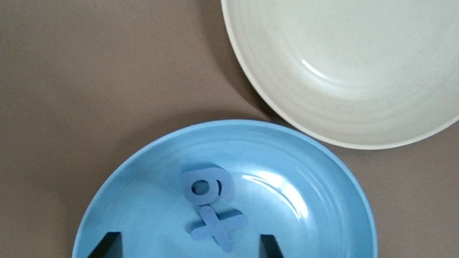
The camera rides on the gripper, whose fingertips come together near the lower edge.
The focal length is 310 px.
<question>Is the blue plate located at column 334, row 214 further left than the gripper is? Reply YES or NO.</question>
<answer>NO</answer>
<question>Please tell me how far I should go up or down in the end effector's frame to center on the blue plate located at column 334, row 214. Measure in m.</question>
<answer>0.007 meters up</answer>
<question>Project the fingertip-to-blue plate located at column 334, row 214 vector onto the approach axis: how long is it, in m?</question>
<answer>0.044 meters</answer>
